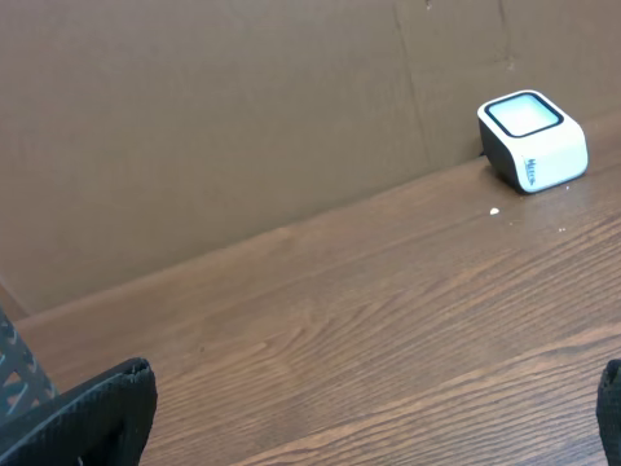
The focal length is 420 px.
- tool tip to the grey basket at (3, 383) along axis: 10.2 cm
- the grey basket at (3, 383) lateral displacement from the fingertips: Left by 20.8 cm
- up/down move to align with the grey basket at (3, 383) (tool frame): Down by 10.6 cm
